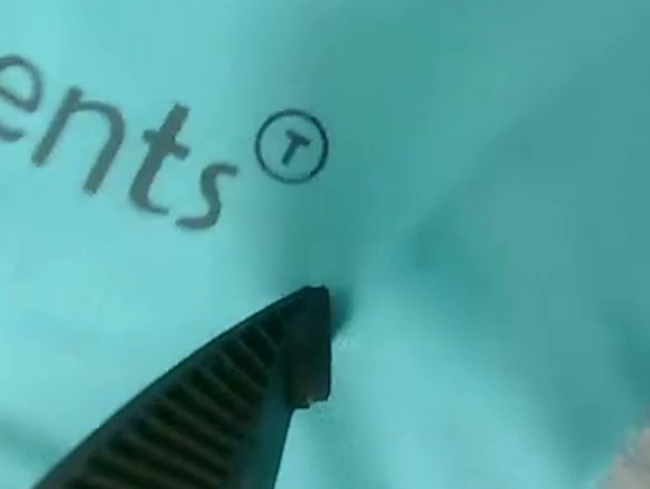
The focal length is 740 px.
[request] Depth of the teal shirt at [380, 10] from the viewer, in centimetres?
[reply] 11.7 centimetres
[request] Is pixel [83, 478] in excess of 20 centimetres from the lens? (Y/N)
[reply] N
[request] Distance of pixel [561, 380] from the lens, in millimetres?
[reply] 125 millimetres
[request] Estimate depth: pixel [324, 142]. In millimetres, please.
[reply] 120 millimetres
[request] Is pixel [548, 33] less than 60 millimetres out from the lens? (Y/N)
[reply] N
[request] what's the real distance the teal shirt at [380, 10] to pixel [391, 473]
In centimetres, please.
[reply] 7.9 centimetres
